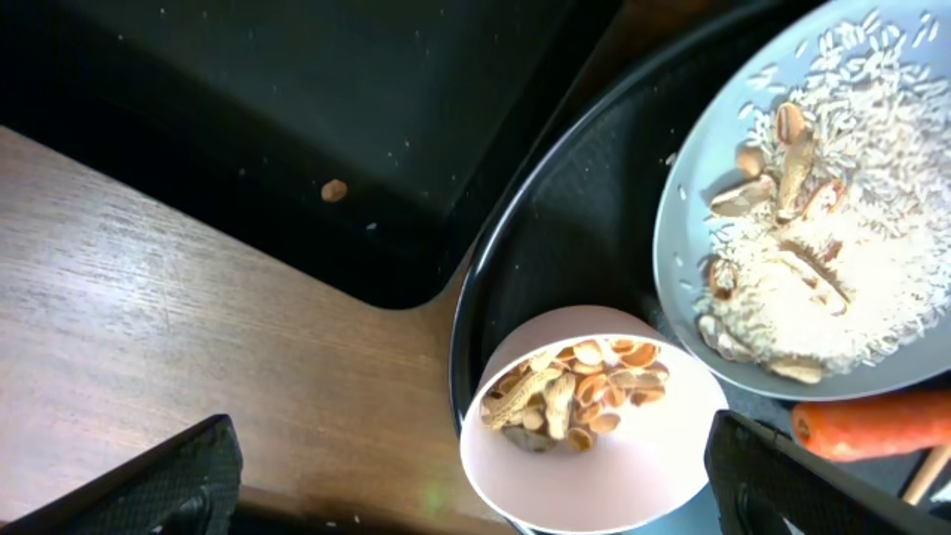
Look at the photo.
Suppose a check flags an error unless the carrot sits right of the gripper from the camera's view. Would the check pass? yes
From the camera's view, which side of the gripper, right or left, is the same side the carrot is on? right
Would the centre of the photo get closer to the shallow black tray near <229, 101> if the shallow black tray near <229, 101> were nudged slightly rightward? yes
